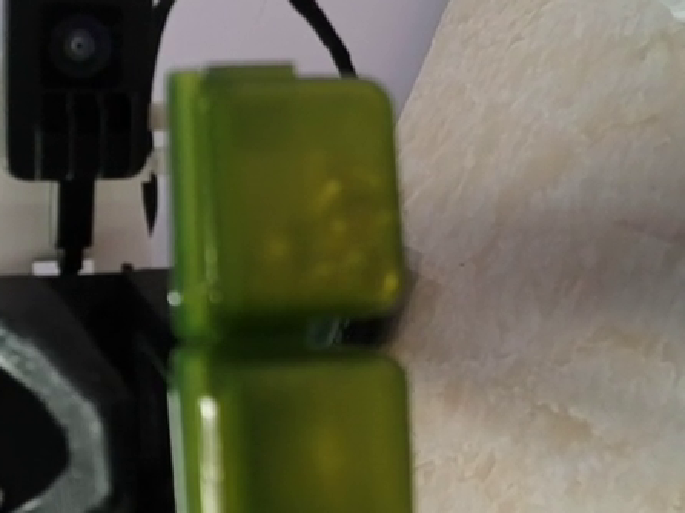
Input: How far is the spot at [28, 94] from where the picture was taken? Reply in plain English.
Output: It's about 0.165 m away.
Input: Say whether the spot at [14, 255] is located less than 0.093 m from the camera that shot this. Return a boolean.
Output: false
Input: For my depth test, please say which of the spot at [306, 63] and the spot at [280, 142] is the farther object. Reply in plain English.
Output: The spot at [306, 63], it's more distant.
Input: I want to know how far the spot at [211, 326] is from the camera. Reply in plain English.
Output: 0.076 m.
Input: Tell me how far it is between the spot at [306, 63] and the spot at [28, 94]. Reply in plain English.
Output: Around 0.687 m.
